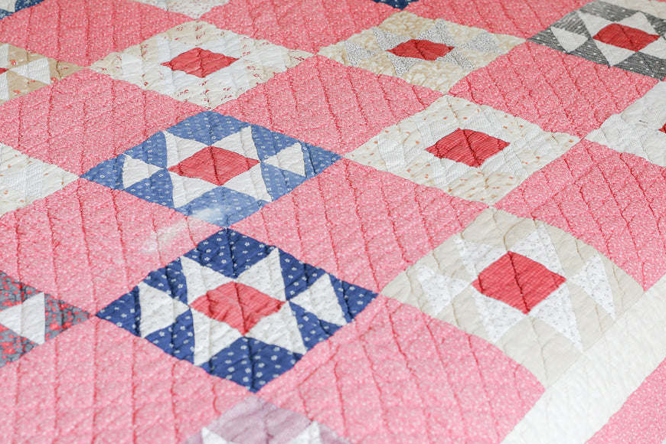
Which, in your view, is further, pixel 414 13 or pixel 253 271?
pixel 414 13

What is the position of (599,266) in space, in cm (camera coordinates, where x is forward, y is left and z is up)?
(113, -28, -5)

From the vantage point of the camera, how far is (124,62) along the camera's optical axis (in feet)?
5.01

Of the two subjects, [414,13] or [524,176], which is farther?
[414,13]

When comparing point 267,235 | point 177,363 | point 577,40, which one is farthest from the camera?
point 577,40

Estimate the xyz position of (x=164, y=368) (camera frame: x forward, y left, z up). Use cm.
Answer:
(99, 15, -13)

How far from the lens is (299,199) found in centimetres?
123

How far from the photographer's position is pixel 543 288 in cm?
109

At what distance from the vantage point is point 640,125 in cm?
137

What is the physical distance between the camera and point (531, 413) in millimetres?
971

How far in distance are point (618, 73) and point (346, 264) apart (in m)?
0.60

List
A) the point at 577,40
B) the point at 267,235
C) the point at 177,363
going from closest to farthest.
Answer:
the point at 177,363
the point at 267,235
the point at 577,40

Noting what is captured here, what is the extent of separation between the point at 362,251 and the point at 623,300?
277 mm

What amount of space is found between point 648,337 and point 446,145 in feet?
1.21

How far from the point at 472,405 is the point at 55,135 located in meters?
0.68

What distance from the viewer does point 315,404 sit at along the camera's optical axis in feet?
3.09

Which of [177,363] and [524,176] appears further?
[524,176]

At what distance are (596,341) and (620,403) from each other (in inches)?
2.6

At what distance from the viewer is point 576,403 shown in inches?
39.6

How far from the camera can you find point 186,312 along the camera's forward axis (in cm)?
106

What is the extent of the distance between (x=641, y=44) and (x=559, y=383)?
2.44ft

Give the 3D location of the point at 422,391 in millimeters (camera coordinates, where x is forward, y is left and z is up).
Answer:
(956, -80, -151)

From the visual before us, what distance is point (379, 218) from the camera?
1195mm
